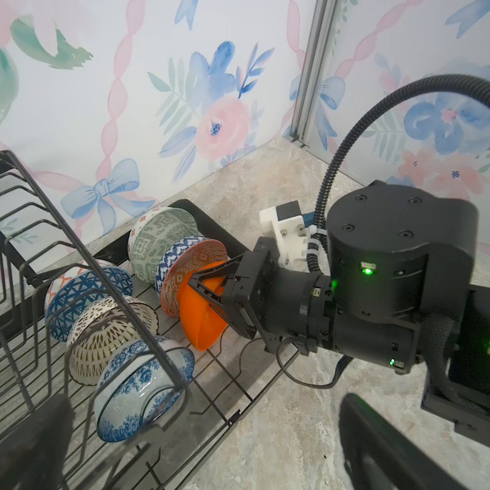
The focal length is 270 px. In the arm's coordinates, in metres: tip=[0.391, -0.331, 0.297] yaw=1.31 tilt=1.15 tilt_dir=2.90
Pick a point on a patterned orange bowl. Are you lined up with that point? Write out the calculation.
Patterned orange bowl: pixel (180, 275)
Spot straight below the gripper: (216, 466)
Gap right in the image: about -0.037 m
Gap up in the image: about 0.178 m
Image right, in the arm's axes = (cos(yaw), sin(yaw)) = (cos(1.31), sin(1.31)) = (0.258, 0.966)
Image up, in the arm's axes = (-sin(yaw), cos(yaw)) = (-0.966, 0.258)
Move = gap right * image right + gap up * image up = -0.037 * (0.258, 0.966) + 0.178 * (-0.966, 0.258) = (-0.181, 0.010) m
Goal = tip + move = (0.391, -0.331) + (-0.181, 0.010) = (0.210, -0.321) m
Distance to move = sqrt((-0.181)^2 + 0.010^2) = 0.181 m
Lined up (within 0.02 m)? 0.181 >= 0.02, so no
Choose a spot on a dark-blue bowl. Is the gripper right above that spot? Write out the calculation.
Dark-blue bowl: pixel (92, 297)
Spot straight below the gripper: (216, 466)
Gap right in the image: about -0.143 m
Gap up in the image: about 0.151 m
Image right, in the arm's axes = (cos(yaw), sin(yaw)) = (cos(1.31), sin(1.31)) = (0.258, 0.966)
Image up, in the arm's axes = (-sin(yaw), cos(yaw)) = (-0.966, 0.258)
Move = gap right * image right + gap up * image up = -0.143 * (0.258, 0.966) + 0.151 * (-0.966, 0.258) = (-0.183, -0.099) m
Goal = tip + move = (0.391, -0.331) + (-0.183, -0.099) = (0.208, -0.430) m
Distance to move = sqrt((-0.183)^2 + (-0.099)^2) = 0.208 m
Lined up (within 0.02 m)? 0.208 >= 0.02, so no
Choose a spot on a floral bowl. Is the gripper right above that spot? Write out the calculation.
Floral bowl: pixel (125, 407)
Spot straight below the gripper: (216, 466)
Gap right in the image: about -0.104 m
Gap up in the image: about 0.053 m
Image right, in the arm's axes = (cos(yaw), sin(yaw)) = (cos(1.31), sin(1.31)) = (0.258, 0.966)
Image up, in the arm's axes = (-sin(yaw), cos(yaw)) = (-0.966, 0.258)
Move = gap right * image right + gap up * image up = -0.104 * (0.258, 0.966) + 0.053 * (-0.966, 0.258) = (-0.078, -0.087) m
Goal = tip + move = (0.391, -0.331) + (-0.078, -0.087) = (0.313, -0.418) m
Distance to move = sqrt((-0.078)^2 + (-0.087)^2) = 0.117 m
Lined up (within 0.02 m)? 0.117 >= 0.02, so no
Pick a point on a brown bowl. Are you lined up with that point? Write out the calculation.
Brown bowl: pixel (108, 339)
Spot straight below the gripper: (216, 466)
Gap right in the image: about -0.142 m
Gap up in the image: about 0.132 m
Image right, in the arm's axes = (cos(yaw), sin(yaw)) = (cos(1.31), sin(1.31)) = (0.258, 0.966)
Image up, in the arm's axes = (-sin(yaw), cos(yaw)) = (-0.966, 0.258)
Move = gap right * image right + gap up * image up = -0.142 * (0.258, 0.966) + 0.132 * (-0.966, 0.258) = (-0.164, -0.103) m
Goal = tip + move = (0.391, -0.331) + (-0.164, -0.103) = (0.227, -0.434) m
Distance to move = sqrt((-0.164)^2 + (-0.103)^2) = 0.194 m
Lined up (within 0.02 m)? 0.194 >= 0.02, so no
